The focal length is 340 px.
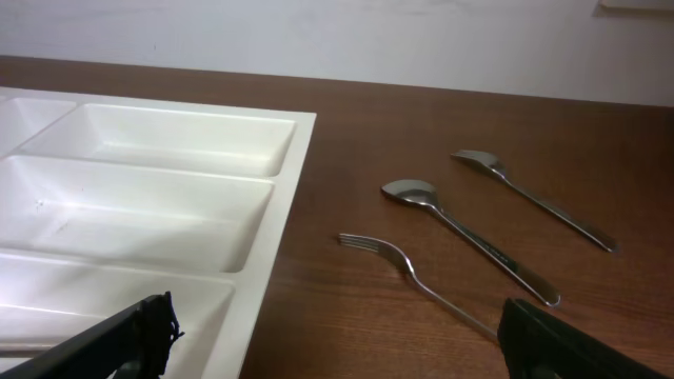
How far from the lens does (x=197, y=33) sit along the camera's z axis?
561mm

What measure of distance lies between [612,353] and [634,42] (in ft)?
2.145

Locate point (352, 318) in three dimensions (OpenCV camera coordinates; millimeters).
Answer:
(14, 98, 255)

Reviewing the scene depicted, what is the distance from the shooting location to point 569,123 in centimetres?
50.6

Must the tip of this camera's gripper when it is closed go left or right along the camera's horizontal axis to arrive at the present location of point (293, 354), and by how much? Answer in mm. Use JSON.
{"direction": "left", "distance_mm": 28}

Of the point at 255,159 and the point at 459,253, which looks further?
the point at 255,159

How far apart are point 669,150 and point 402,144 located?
36.4 centimetres

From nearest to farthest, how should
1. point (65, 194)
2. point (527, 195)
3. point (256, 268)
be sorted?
point (256, 268) < point (65, 194) < point (527, 195)

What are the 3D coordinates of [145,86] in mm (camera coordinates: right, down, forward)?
(-301, -162, 544)

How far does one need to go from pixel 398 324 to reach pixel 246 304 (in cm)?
11.5

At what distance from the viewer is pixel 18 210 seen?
311 millimetres

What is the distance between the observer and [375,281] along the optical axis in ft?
0.920

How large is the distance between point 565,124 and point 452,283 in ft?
1.222

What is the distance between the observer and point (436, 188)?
1.234 feet

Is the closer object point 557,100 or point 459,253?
point 459,253

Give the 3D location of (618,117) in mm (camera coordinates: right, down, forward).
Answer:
(445, -111, 528)

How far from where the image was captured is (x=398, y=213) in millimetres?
344

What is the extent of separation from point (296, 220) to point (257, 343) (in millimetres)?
122

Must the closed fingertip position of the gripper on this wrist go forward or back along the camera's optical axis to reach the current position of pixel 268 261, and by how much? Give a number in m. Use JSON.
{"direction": "forward", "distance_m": 0.136}

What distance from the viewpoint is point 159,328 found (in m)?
0.088

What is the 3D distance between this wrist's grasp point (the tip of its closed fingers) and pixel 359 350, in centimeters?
16.4

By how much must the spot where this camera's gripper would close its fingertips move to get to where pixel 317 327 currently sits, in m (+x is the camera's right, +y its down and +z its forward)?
(-0.012, 0.067, 0.154)

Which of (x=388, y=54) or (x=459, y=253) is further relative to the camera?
(x=388, y=54)

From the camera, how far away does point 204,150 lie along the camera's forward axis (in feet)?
1.300

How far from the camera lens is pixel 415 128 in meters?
0.474

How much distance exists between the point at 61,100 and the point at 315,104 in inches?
12.28

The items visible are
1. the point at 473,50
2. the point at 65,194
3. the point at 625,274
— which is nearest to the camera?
the point at 625,274
